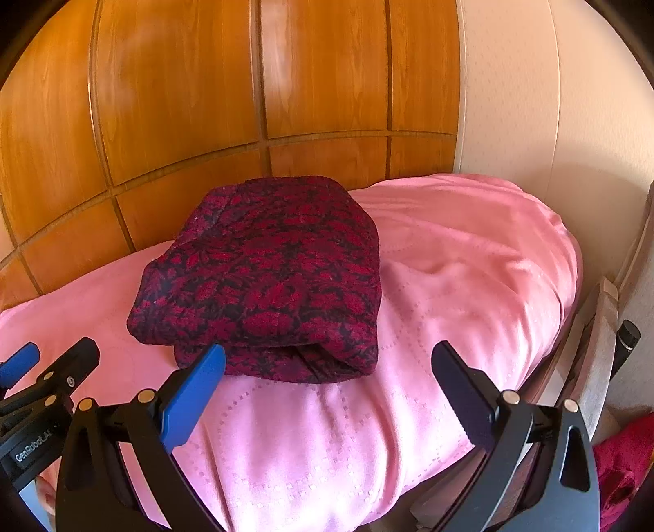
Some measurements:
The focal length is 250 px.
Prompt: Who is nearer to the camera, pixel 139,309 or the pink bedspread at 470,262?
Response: Pixel 139,309

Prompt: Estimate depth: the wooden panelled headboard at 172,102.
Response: 14.0 inches

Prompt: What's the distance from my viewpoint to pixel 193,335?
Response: 5.6 inches

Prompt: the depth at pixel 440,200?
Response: 20.2 inches

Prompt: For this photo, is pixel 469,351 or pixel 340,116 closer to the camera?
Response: Pixel 469,351

